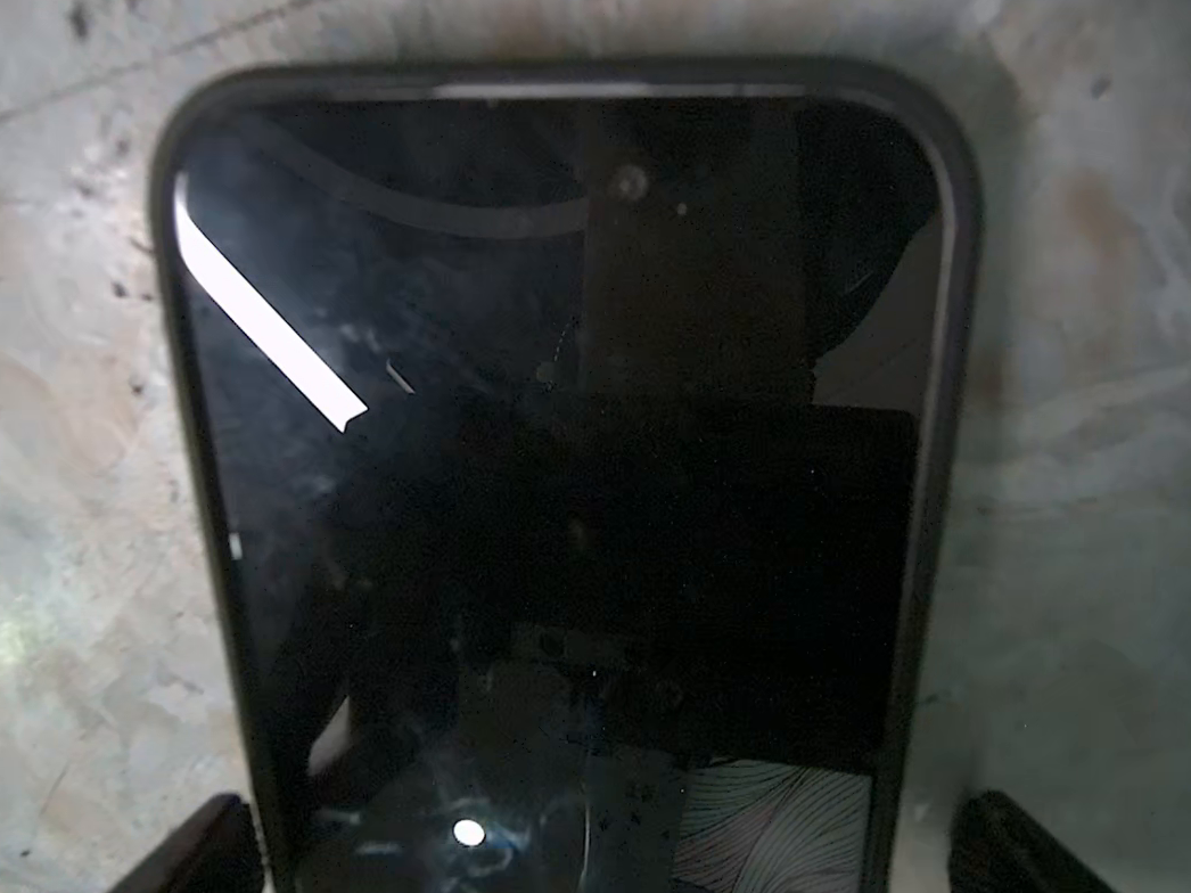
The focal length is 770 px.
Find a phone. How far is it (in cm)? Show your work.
Location: (617, 883)
Opposite edges: (217, 583), (932, 574)
Size in the image = √((932 - 217)² + (583 - 574)²) = 715 px
Physical size ≈ 7.8 cm
Distance from the camera = focal length · physical size / size in the image = 770 · 7.8 / 715 = 8.4 cm
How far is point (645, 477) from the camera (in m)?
0.08
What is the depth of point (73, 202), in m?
0.08
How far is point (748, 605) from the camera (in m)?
0.08
